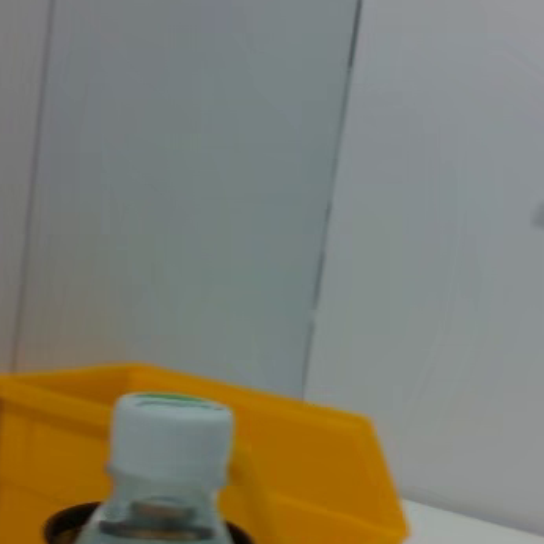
object width the bottle cap (inches): 1.2
the bottle cap distance from lens (inches): 9.2
the yellow bin camera depth (inches): 23.1
